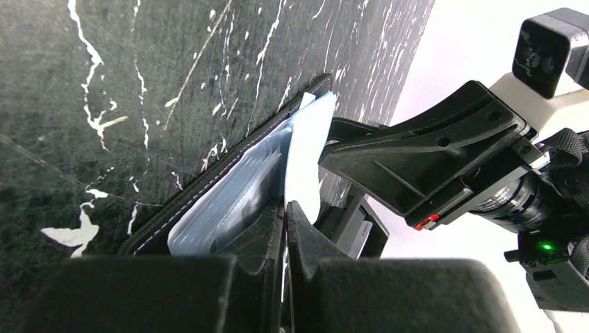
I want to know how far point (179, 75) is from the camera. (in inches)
Looks like 3.3 inches.

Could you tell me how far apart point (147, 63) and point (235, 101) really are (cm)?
Roughly 4.2 centimeters.

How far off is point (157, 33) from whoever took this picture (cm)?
I'd estimate 7.3 centimeters.

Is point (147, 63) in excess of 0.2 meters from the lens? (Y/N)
N.

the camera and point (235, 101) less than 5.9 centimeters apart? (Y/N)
N.

